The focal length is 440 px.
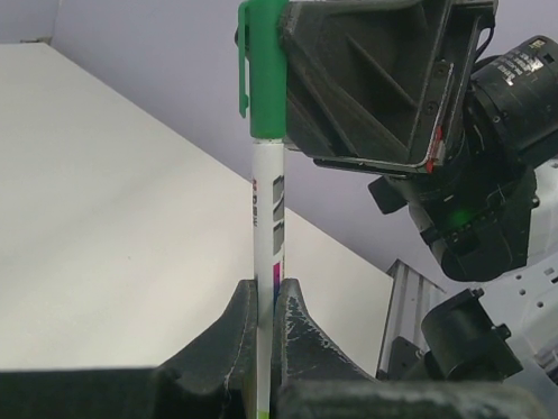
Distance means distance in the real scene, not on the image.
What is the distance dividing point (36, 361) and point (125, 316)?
83 mm

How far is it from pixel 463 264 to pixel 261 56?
227 mm

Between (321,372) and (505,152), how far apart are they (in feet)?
0.742

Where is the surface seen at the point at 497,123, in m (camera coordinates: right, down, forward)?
(0.123, -0.049, 0.240)

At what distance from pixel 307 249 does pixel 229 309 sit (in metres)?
0.535

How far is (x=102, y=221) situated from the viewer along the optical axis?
485 mm

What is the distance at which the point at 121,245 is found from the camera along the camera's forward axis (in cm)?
47.0

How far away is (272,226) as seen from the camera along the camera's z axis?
135 millimetres

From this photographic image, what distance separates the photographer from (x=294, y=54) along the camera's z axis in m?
0.129

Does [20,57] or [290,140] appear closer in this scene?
[290,140]

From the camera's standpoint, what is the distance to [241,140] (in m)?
0.757

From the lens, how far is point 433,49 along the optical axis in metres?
0.185

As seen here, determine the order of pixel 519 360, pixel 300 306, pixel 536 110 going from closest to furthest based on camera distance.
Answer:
1. pixel 300 306
2. pixel 536 110
3. pixel 519 360

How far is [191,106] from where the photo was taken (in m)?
0.766

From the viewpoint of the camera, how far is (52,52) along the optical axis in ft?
2.469

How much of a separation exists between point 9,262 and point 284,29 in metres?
0.370

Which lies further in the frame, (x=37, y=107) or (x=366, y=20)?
(x=37, y=107)

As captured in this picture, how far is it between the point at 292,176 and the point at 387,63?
581 mm

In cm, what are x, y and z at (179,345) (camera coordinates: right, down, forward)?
(-9.2, 12.6, 40.5)

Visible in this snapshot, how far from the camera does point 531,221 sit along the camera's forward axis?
0.289 metres

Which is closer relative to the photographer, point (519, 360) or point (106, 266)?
point (519, 360)

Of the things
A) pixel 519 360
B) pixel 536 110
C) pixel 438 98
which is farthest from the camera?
pixel 519 360

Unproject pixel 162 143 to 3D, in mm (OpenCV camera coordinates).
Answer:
(-181, -103, 686)
